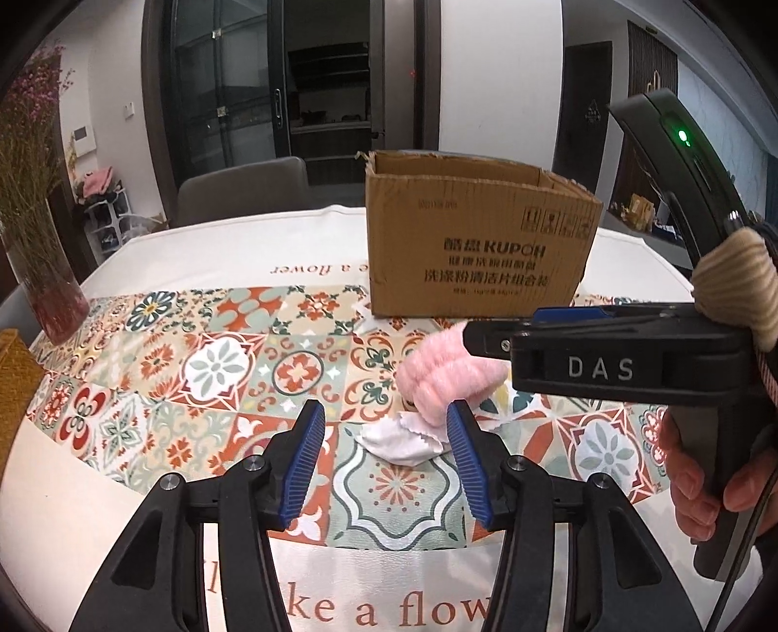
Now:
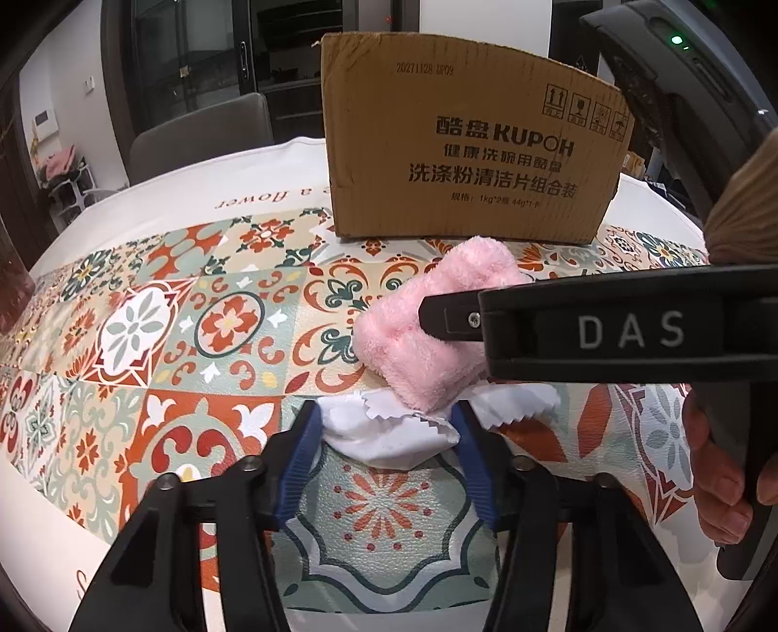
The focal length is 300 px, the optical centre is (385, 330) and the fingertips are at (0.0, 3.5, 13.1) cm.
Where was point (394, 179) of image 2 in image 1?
[414, 279]
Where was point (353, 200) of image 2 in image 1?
[386, 292]
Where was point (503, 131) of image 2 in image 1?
[491, 245]
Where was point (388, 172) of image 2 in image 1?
[410, 274]
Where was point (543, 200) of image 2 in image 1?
[521, 289]
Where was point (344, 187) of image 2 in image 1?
[379, 282]
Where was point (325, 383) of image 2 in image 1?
[366, 416]
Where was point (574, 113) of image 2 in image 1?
[545, 225]
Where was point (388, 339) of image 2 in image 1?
[415, 383]
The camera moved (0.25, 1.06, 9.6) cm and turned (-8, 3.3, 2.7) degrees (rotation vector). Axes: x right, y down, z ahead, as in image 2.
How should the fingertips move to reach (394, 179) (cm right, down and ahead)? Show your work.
Match in image 1: (414, 279)
Lens distortion: too large to triangulate
Depth ≈ 17.7 cm
Right of the camera ≈ 0.5 cm
Down from the camera ≈ -9.8 cm
From the fingertips = (right, down, depth) − fingertips = (0.5, -9.8, 17.7) − (0.0, 3.5, 13.1) = (0.5, -13.3, 4.6) cm
Between the fingers? no
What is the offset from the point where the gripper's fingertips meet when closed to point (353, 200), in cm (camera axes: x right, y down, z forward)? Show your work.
Match in image 1: (386, 292)
Lens distortion: too large to triangulate
Depth ≈ 18.8 cm
Right of the camera ≈ -2.2 cm
Down from the camera ≈ -8.8 cm
From the fingertips = (right, down, depth) − fingertips = (-2.2, -8.8, 18.8) − (0.0, 3.5, 13.1) = (-2.2, -12.3, 5.7) cm
Between the fingers? no
